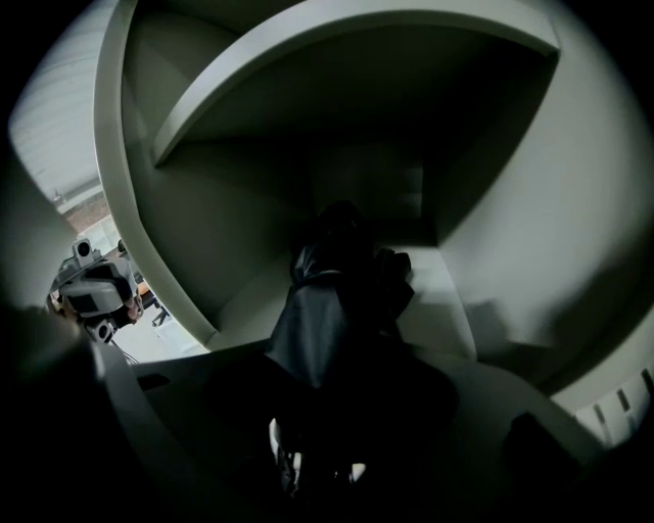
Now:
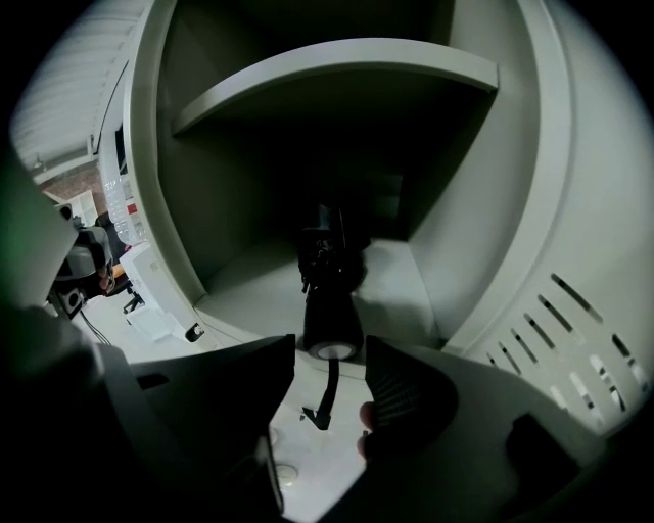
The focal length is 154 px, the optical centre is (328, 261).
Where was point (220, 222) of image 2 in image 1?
[223, 249]
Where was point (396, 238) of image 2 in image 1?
[424, 243]
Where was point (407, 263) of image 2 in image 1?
[438, 273]
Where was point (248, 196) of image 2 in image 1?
[253, 215]
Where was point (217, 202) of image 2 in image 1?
[217, 228]
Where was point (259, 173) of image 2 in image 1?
[262, 187]
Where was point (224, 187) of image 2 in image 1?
[223, 210]
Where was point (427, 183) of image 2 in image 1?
[459, 178]
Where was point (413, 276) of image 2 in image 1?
[450, 295]
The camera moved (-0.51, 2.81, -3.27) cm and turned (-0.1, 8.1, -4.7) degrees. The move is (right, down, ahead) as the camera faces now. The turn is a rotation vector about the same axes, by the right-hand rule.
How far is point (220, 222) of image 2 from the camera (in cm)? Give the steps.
Same point in image 1: (223, 249)
Lens distortion: too large to triangulate
Depth ≈ 19.7 cm
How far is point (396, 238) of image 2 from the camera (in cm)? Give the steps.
Same point in image 1: (424, 243)
Lens distortion: too large to triangulate
Depth ≈ 30.1 cm
